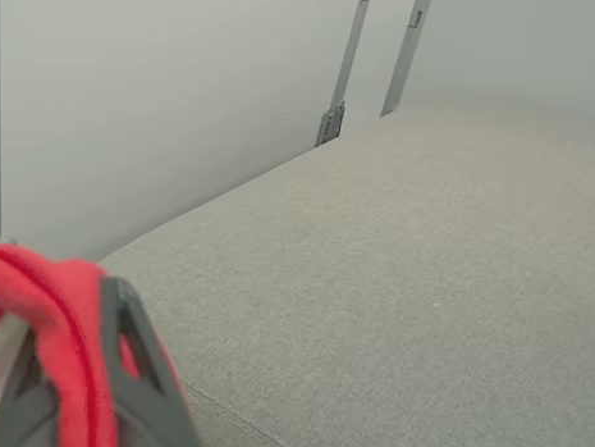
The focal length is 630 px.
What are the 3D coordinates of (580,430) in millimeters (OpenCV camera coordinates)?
(201, 153, 523)

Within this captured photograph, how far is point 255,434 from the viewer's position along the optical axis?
1.566 feet

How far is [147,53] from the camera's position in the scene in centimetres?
91.9

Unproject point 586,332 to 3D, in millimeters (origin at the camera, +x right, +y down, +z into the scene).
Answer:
(246, 98, 636)

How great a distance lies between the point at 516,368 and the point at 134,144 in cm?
63.7

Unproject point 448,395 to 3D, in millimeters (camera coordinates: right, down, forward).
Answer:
(111, 132, 522)

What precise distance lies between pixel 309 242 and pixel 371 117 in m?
1.068

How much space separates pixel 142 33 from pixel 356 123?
90.3cm

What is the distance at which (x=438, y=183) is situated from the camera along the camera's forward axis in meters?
0.880

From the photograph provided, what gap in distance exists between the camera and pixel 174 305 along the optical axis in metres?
0.562

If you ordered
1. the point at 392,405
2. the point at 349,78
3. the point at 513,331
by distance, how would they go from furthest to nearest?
1. the point at 349,78
2. the point at 513,331
3. the point at 392,405

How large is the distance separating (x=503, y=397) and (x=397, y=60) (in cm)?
119.2

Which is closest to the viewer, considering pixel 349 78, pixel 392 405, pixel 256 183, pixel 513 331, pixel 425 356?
pixel 392 405

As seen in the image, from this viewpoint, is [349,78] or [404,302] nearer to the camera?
[404,302]

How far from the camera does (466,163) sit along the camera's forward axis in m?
0.969

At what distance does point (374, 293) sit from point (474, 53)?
104.3cm

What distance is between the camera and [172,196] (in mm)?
1144

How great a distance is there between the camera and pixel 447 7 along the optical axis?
1.513 m

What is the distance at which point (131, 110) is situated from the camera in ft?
3.060

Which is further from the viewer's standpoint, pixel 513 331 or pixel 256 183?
pixel 256 183

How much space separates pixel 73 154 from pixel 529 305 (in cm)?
58.1

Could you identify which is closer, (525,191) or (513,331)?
(513,331)

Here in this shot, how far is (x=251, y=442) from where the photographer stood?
47.5cm
